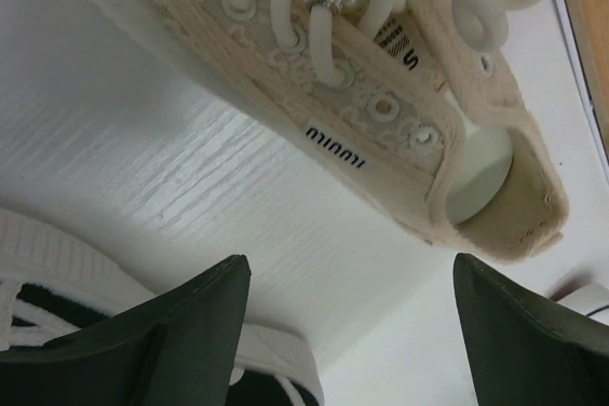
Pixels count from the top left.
Wiping the photo from its left edge toward its right edge, which gets reached sooner, the white sole at (35, 252) or the beige shoe at (364, 105)?
the white sole
To touch the beige shoe at (364, 105) and then the black-and-white sneaker at (58, 286), should the gripper travel to the left or right?
left
